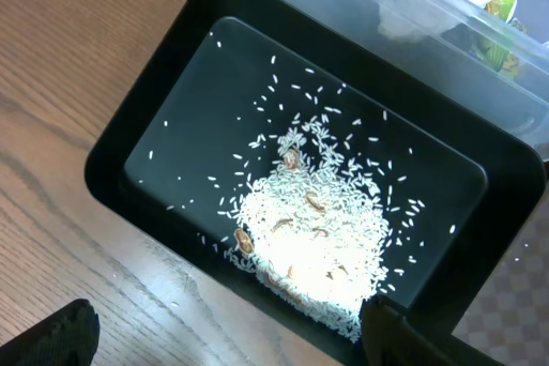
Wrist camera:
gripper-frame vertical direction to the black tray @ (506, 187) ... down
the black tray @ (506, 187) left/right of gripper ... right
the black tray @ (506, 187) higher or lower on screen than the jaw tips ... higher
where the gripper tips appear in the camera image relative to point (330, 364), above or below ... above
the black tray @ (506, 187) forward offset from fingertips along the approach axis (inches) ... 6.1
